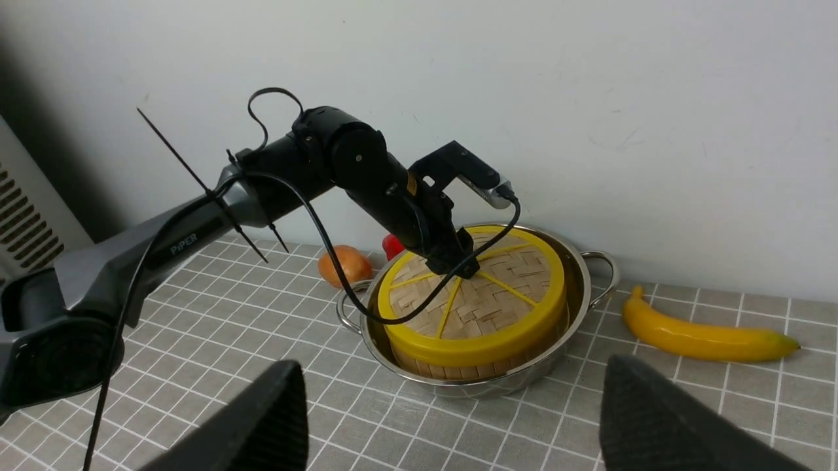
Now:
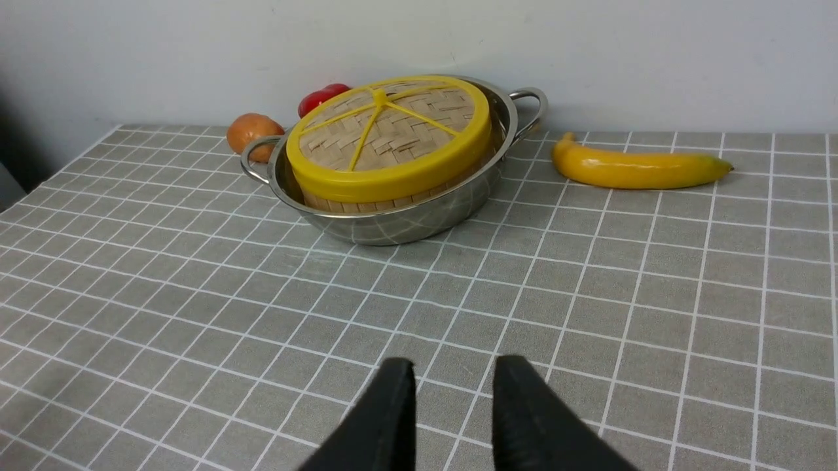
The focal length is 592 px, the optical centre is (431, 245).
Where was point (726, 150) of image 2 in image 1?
[792, 319]
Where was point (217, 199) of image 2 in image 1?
[309, 329]
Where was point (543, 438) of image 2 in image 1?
on the gripper
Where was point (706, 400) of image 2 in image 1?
out of view
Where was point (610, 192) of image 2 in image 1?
[680, 358]
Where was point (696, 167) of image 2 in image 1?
[764, 345]
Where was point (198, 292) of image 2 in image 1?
hidden
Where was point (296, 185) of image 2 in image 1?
[386, 338]
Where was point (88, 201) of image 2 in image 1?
[191, 319]
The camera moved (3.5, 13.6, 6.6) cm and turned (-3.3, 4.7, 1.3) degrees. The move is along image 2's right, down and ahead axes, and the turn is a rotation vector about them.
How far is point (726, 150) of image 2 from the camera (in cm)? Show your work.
In image 1: (792, 319)
Lens distortion: small
With the camera's turn undone = (792, 319) rotated by (3.3, -4.7, -1.3) degrees = (728, 275)
Disparity in y = 275 - 150 = 125 px
Pixels from centre = 275 - 245 = 30 px
Depth = (focal length * move down - pixels from centre * move ahead) / disparity = (592 * 13.6 - 30 * 6.6) / 125 = (8051.2 - 198) / 125 = 7853.2 / 125 = 62.8 cm
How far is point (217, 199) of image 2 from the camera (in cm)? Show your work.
In image 1: (309, 329)
Lens distortion: small
With the camera's turn undone = (309, 329) rotated by (3.3, -4.7, -1.3) degrees = (260, 299)
Disparity in y = 299 - 199 = 100 px
Pixels from centre = 299 - 245 = 54 px
Depth = (focal length * move down - pixels from centre * move ahead) / disparity = (592 * 13.6 - 54 * 6.6) / 100 = (8051.2 - 356.4) / 100 = 7694.8 / 100 = 76.9 cm
